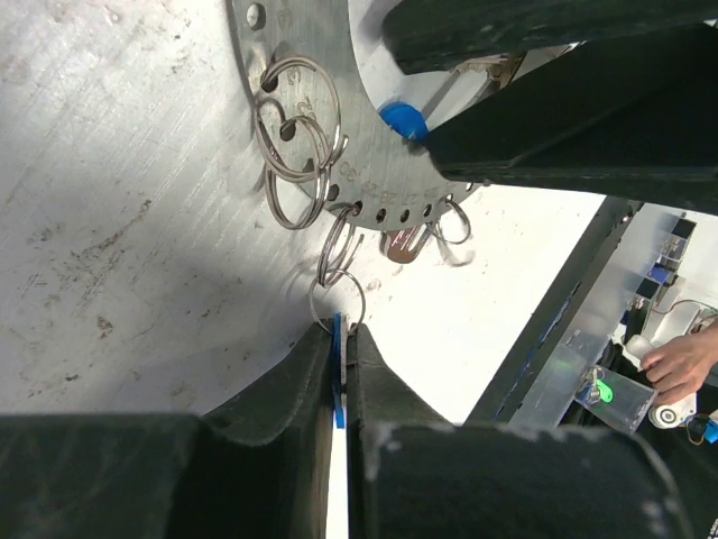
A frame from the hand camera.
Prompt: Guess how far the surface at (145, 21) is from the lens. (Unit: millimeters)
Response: 75mm

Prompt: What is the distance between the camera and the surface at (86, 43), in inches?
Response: 2.8in

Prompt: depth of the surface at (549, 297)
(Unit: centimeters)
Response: 35.0cm

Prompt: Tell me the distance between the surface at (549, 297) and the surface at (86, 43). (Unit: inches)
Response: 13.2in

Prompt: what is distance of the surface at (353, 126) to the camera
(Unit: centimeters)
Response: 11.6cm

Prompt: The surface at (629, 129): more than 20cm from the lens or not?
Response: no

